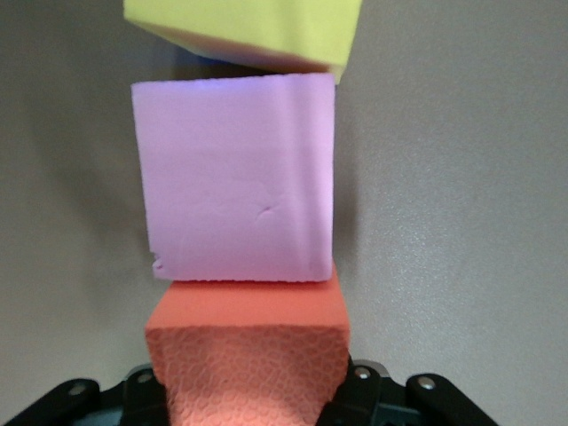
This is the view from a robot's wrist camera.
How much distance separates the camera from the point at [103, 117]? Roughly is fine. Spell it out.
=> sixteen centimetres
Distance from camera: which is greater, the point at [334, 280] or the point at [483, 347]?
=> the point at [483, 347]
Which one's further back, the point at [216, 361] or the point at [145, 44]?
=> the point at [145, 44]
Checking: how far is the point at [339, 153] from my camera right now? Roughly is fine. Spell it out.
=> sixteen centimetres
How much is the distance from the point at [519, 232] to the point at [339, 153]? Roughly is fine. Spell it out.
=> nine centimetres
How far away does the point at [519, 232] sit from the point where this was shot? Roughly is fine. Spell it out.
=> sixteen centimetres
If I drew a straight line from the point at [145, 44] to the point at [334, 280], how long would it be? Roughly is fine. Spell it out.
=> thirteen centimetres
